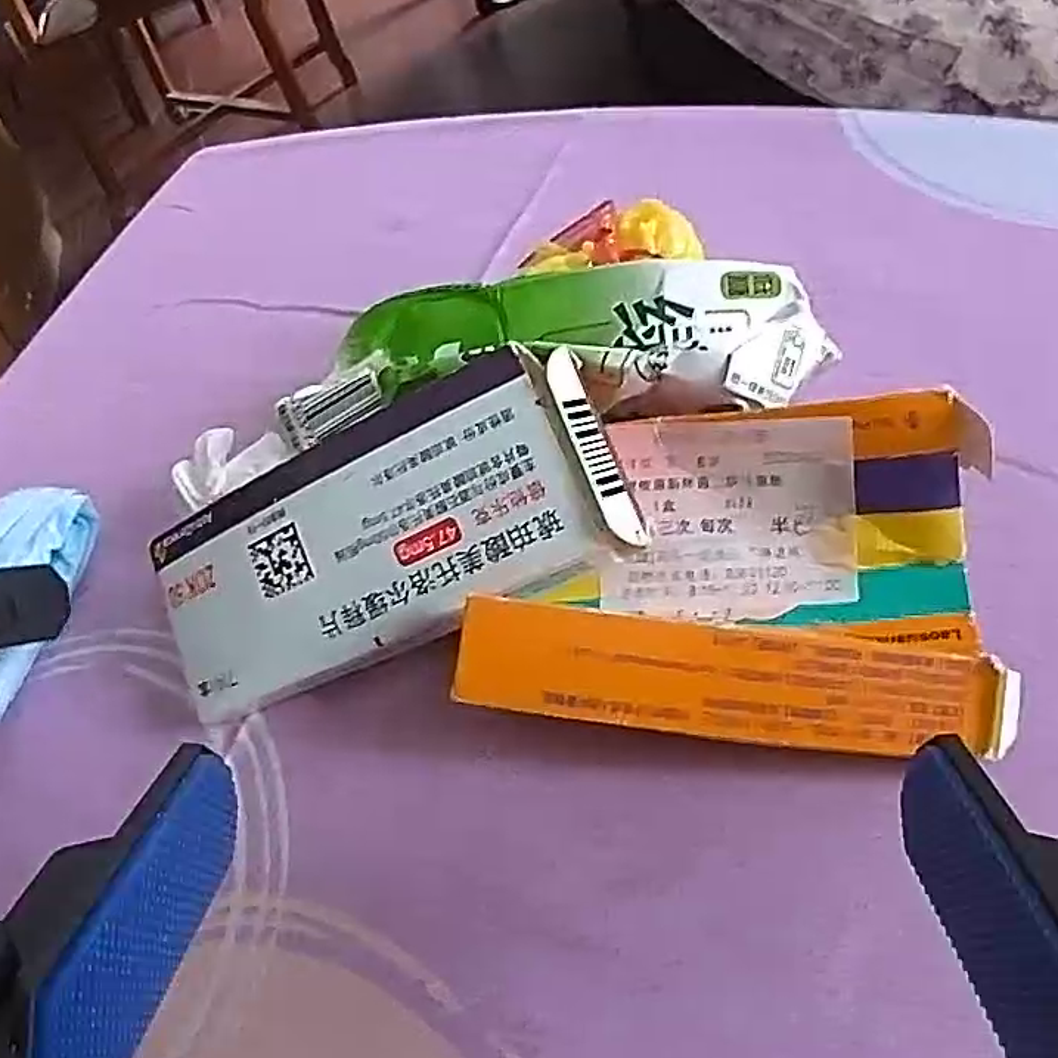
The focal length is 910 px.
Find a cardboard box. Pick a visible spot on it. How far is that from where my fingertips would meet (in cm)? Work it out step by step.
Where the fingertips would meet: at (577, 756), depth: about 12.9 cm
Cardboard box: at (490, 483), depth: about 17.5 cm
Ahead = object depth - fingertip depth = 17.5 - 12.9 = 4.6 cm
Right of the fingertips: about -1.6 cm
Down from the fingertips: about -4.1 cm
Straight-line distance = sqrt(ahead^2 + right^2 + down^2) = sqrt(4.6^2 + (-1.6)^2 + (-4.1)^2) = 6.4 cm
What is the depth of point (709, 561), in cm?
18.9
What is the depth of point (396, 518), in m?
0.18
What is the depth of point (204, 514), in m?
0.20
